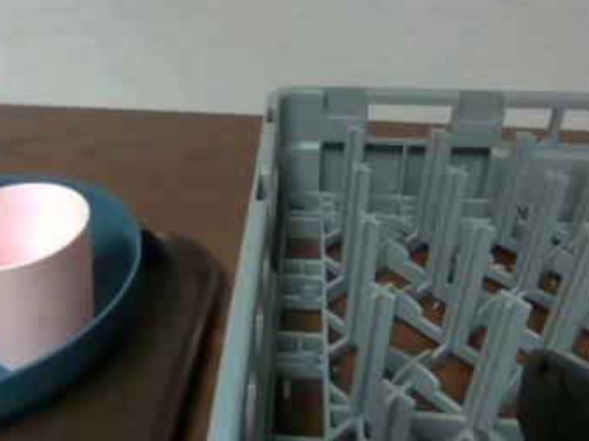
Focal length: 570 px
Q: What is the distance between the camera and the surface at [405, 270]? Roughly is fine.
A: The estimated depth of the surface at [405, 270] from the camera is 38 centimeters.
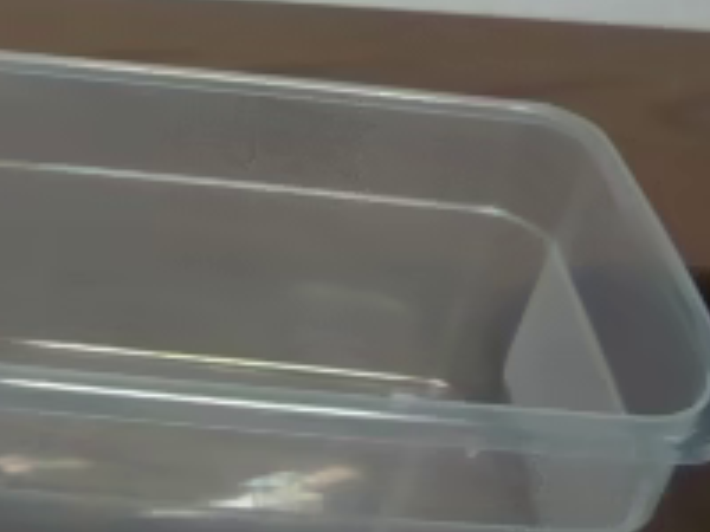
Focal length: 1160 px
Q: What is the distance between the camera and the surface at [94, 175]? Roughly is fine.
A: The estimated depth of the surface at [94, 175] from the camera is 32 centimeters.
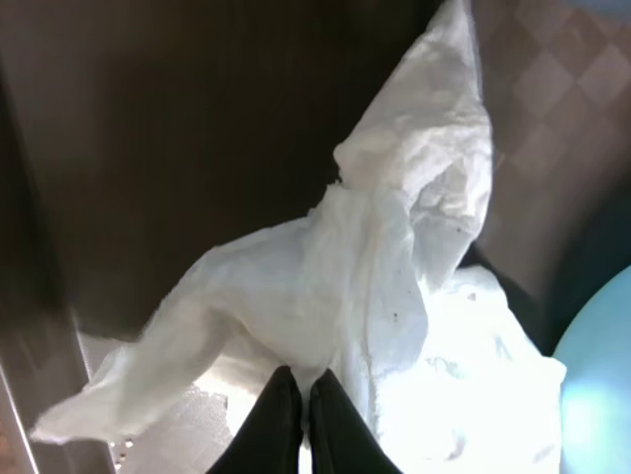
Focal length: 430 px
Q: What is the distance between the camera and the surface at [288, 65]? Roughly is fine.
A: The estimated depth of the surface at [288, 65] from the camera is 10 centimeters.
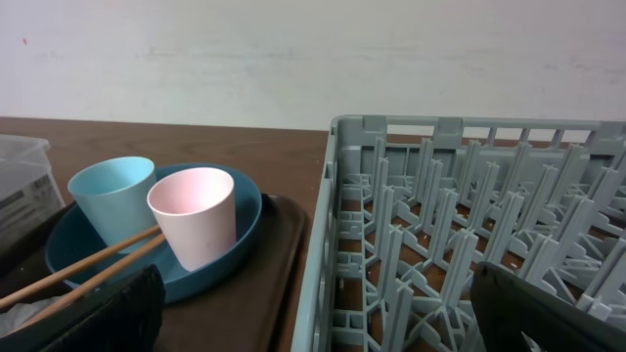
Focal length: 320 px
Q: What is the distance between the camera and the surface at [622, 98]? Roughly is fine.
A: The estimated depth of the surface at [622, 98] from the camera is 49 centimeters.
